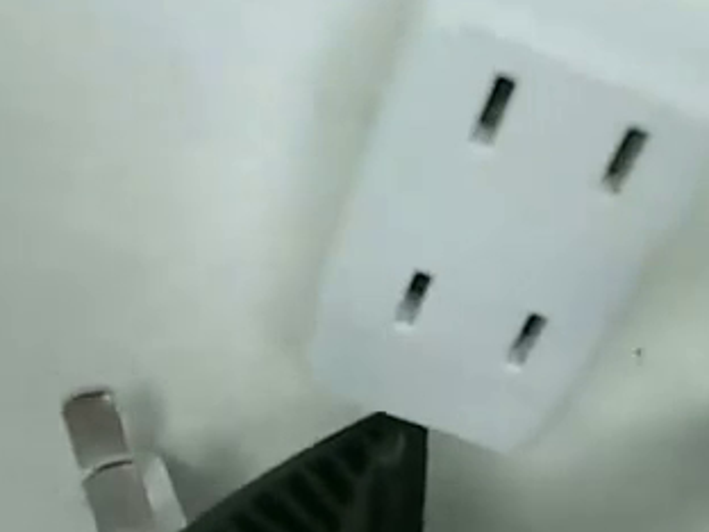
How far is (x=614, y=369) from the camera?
129 mm

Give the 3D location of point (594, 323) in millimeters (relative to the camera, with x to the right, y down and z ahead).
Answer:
(27, 7, 115)

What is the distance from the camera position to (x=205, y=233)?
12.6 cm

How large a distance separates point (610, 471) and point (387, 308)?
0.04 meters

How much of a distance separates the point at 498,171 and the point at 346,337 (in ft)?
0.09

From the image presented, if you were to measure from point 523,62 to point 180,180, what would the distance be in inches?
1.75

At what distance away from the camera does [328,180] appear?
0.396ft

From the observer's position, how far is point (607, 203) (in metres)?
0.11

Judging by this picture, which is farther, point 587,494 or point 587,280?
point 587,494

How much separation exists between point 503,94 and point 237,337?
0.05 meters

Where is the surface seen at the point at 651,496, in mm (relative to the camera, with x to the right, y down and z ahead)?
(41, 32, 139)

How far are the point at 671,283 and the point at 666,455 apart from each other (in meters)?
0.03

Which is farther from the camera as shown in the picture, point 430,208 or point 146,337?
point 146,337

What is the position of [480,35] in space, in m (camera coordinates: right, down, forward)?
(0.012, -0.022, 0.099)

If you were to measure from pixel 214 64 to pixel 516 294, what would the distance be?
4.2cm

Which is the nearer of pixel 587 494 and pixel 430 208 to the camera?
pixel 430 208

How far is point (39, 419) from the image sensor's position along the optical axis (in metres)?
0.14

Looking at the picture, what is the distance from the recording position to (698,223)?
0.387 ft

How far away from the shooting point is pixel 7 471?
14.9 centimetres

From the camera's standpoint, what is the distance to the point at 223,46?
0.11 meters

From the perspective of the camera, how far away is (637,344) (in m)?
0.13
